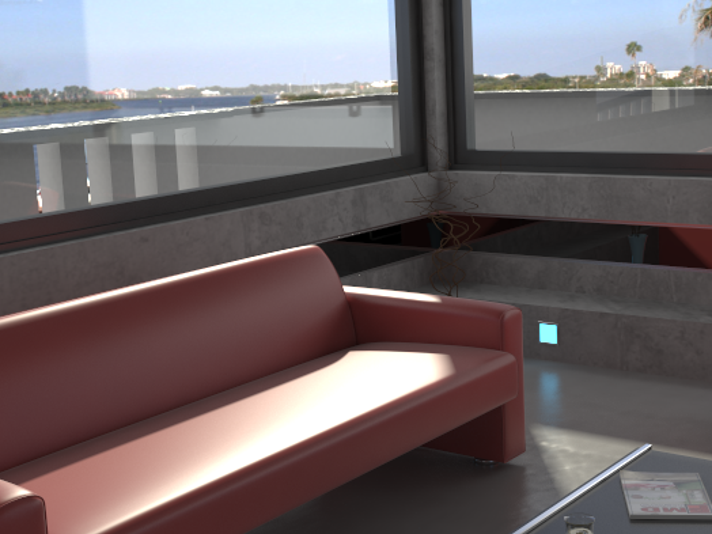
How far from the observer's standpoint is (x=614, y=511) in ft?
11.0

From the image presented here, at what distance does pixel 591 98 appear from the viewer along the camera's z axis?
6.78m

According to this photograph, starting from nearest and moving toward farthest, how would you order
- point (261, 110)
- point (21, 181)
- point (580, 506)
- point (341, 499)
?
point (580, 506)
point (341, 499)
point (21, 181)
point (261, 110)

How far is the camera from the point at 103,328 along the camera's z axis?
4212mm

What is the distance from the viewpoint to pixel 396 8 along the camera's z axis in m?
7.06

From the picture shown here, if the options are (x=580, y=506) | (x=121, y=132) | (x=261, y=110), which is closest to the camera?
(x=580, y=506)

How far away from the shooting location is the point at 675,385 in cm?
601

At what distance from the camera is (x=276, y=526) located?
4.45m

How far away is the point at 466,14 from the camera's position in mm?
7168

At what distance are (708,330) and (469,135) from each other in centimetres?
201

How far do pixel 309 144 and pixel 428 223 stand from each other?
1.07 metres

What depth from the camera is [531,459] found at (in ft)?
16.5

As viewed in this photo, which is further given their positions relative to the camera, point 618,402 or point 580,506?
point 618,402

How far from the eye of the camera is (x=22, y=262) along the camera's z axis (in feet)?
16.0

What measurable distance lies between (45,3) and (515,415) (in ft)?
8.57

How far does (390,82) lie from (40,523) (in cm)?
451

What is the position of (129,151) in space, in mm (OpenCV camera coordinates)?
(-1038, -530, 5499)

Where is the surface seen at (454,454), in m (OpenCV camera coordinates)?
(0.42, 0.80, 5.15)

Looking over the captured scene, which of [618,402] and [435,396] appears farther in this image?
[618,402]

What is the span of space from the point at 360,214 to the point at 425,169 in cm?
79

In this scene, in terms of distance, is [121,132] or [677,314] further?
[677,314]

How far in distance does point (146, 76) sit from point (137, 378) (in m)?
1.82

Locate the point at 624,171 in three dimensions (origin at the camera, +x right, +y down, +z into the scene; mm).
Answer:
(1480, -526, 6661)
